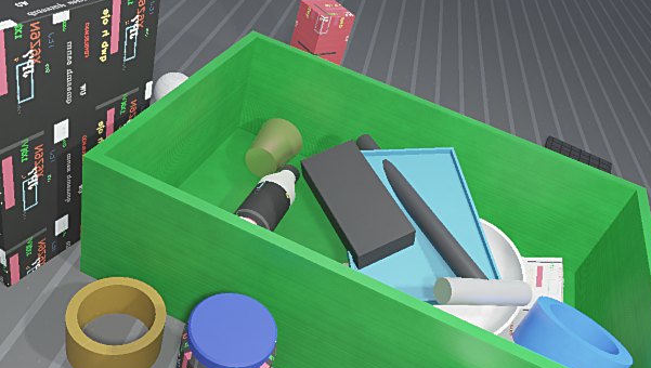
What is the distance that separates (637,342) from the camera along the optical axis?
2.118ft

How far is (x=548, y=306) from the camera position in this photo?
63.3cm

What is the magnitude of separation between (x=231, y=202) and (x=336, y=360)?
0.308 m

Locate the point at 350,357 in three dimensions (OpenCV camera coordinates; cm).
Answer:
(2.5, 17.5, 60.9)

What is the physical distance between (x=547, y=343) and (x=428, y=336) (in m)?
0.130

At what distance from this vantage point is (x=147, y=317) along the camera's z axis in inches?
25.41

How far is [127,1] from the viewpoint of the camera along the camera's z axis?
23.11 inches

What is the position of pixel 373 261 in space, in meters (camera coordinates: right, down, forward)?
(0.053, 0.086, 0.673)

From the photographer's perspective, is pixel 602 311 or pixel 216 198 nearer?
pixel 602 311

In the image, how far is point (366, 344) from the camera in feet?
1.939

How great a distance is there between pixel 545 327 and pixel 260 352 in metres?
0.286

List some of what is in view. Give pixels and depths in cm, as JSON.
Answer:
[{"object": "jar", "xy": [222, 364], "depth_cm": 49.9}, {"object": "hammer", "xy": [451, 250], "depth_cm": 65.7}, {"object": "box", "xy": [42, 103], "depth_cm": 55.4}]

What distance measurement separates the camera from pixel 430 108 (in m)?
0.862

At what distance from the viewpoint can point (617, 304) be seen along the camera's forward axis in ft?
2.397

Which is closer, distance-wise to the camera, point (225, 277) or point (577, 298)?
point (225, 277)

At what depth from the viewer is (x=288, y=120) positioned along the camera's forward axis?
0.951 metres

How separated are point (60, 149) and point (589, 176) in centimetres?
67.6
